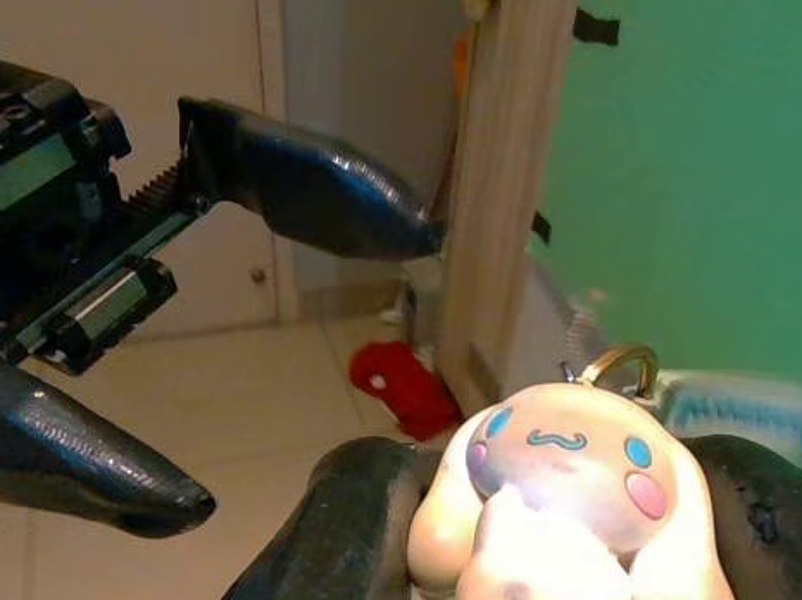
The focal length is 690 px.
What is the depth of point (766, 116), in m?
0.33
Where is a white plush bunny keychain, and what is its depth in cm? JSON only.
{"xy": [563, 518], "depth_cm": 7.6}
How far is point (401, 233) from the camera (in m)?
0.15
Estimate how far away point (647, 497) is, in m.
0.08
